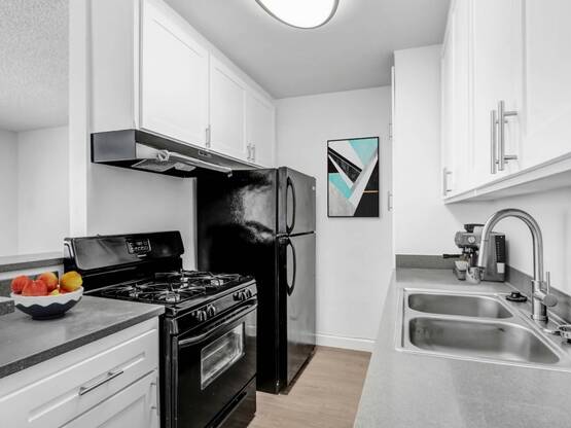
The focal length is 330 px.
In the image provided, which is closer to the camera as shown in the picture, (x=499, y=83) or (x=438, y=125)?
(x=499, y=83)

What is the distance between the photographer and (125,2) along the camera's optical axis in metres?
1.69

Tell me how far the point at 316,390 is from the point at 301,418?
351 mm

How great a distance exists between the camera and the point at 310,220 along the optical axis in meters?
2.99

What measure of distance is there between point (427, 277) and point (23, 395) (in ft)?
6.24

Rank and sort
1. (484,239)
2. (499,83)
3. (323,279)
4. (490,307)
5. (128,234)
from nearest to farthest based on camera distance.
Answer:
(499,83) < (484,239) < (490,307) < (128,234) < (323,279)

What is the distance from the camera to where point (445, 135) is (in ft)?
6.59

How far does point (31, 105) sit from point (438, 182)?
3.82 meters

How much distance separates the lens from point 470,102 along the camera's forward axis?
1246mm

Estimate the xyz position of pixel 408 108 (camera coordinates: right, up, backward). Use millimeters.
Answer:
(907, 772, -2351)

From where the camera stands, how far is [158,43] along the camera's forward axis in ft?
5.92

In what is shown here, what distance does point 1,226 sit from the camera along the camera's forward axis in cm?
371

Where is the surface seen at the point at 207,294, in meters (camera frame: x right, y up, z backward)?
(-0.39, -0.41, -1.69)

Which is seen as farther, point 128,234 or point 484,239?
point 128,234

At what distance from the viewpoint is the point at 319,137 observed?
3.32m

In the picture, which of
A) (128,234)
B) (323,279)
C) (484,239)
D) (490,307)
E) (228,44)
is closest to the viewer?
(484,239)

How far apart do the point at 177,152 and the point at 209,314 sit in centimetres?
97

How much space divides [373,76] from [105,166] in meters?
2.27

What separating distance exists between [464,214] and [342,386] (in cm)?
157

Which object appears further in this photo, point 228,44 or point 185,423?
point 228,44

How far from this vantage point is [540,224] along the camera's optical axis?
52.2 inches

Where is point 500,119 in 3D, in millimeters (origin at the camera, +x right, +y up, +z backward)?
(502, 219, -737)

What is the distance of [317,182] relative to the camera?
10.9 feet
